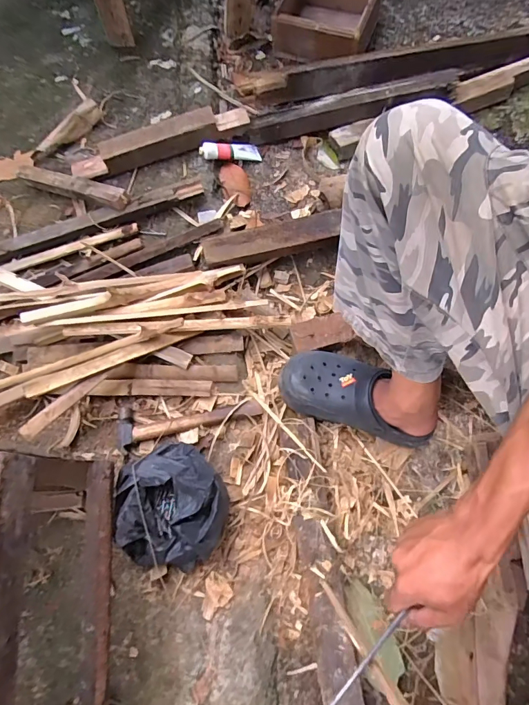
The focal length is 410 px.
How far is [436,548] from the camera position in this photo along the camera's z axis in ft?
1.267

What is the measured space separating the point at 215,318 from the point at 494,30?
1.091 m

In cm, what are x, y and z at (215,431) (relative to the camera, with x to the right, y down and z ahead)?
(-8.0, 13.2, 71.9)

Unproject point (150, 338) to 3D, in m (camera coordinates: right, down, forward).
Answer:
(-0.188, -0.025, 0.709)

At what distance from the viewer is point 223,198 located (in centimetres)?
89.0

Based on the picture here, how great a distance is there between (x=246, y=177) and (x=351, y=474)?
0.661 metres

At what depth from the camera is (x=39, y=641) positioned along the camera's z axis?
66.8 cm

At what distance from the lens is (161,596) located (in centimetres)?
66.1

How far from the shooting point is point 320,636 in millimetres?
623

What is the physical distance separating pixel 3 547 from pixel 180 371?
355 mm

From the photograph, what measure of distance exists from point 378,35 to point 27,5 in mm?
925

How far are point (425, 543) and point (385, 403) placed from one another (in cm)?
26.4

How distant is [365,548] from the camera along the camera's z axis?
0.683m

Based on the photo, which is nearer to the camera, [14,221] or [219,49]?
[14,221]

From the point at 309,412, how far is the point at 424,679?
421mm

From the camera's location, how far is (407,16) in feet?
3.379

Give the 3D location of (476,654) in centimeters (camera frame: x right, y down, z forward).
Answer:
(32.4, 45.7, 62.8)

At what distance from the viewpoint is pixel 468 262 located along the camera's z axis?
0.348 metres

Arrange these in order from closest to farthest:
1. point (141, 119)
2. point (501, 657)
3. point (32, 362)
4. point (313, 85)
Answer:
1. point (501, 657)
2. point (32, 362)
3. point (313, 85)
4. point (141, 119)

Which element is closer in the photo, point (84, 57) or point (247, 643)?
point (247, 643)

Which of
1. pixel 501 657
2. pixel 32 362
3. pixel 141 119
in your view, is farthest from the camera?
pixel 141 119

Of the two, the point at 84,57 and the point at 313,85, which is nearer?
the point at 313,85

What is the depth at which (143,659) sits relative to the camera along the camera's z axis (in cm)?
63.8
